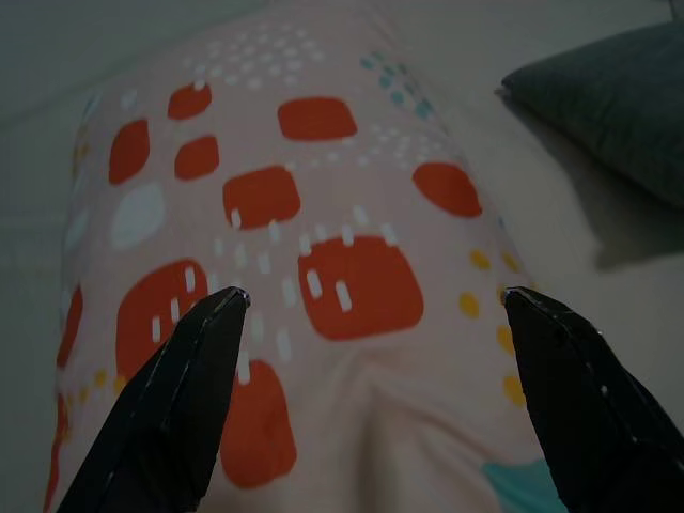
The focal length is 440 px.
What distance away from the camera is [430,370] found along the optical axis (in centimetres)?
22.4

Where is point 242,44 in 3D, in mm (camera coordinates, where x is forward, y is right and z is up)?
(414, -97, 204)

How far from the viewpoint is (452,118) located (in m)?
0.515

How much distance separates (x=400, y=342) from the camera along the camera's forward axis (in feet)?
0.754

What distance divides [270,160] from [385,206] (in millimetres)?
94

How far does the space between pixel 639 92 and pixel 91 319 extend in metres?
0.442

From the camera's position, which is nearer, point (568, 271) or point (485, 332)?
point (485, 332)

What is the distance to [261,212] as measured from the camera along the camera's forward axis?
0.963 ft

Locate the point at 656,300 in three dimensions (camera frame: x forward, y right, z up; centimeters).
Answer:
(35.9, 25.9, -3.5)

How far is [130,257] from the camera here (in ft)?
0.978

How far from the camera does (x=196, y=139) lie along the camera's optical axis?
0.346m

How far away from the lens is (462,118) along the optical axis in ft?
1.683

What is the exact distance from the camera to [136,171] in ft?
1.135

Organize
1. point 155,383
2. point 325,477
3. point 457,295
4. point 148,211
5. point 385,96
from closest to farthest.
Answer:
1. point 155,383
2. point 325,477
3. point 457,295
4. point 148,211
5. point 385,96

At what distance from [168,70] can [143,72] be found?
3.2 centimetres

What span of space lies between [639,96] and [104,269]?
42.8cm

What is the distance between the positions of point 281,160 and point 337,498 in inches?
8.65

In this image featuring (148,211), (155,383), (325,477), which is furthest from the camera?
(148,211)

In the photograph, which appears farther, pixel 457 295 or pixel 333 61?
pixel 333 61

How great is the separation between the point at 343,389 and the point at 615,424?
16.7 centimetres

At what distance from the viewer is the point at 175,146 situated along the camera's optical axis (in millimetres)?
346

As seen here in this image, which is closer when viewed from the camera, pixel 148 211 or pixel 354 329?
pixel 354 329

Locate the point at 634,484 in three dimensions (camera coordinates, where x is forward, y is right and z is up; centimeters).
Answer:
(6.5, 4.3, -3.4)
